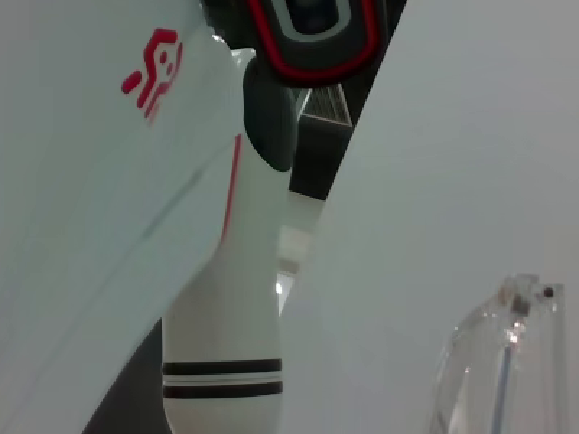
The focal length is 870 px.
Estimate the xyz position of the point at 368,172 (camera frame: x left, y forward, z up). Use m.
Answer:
(-0.082, 0.915, 0.047)

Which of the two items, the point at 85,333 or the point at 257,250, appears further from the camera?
the point at 257,250

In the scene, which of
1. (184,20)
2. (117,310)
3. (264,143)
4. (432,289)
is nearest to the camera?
(184,20)

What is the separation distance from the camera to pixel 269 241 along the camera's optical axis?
0.473m

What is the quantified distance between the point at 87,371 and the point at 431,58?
27.24 inches

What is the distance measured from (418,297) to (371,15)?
1.894 ft

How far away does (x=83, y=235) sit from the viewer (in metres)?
0.287

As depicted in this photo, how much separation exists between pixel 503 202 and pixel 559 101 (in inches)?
4.79

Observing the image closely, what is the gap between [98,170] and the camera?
275 mm

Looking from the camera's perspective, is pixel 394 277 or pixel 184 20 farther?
pixel 394 277

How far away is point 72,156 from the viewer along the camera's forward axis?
0.258 meters

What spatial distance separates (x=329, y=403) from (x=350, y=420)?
0.024m

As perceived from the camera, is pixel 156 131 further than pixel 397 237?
No

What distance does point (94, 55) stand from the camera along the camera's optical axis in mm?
245

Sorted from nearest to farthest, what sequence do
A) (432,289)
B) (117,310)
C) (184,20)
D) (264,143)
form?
(184,20)
(117,310)
(264,143)
(432,289)

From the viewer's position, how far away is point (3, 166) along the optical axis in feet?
0.755

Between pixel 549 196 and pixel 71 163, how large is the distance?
692 millimetres

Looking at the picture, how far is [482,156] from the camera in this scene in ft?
2.950

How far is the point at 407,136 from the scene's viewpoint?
0.921m

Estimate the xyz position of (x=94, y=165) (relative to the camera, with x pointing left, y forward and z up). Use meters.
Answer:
(0.061, 0.272, 0.016)

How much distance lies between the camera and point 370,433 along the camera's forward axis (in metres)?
0.822

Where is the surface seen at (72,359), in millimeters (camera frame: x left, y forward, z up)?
(80, 319, -53)

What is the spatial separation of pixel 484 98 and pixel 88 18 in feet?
2.401
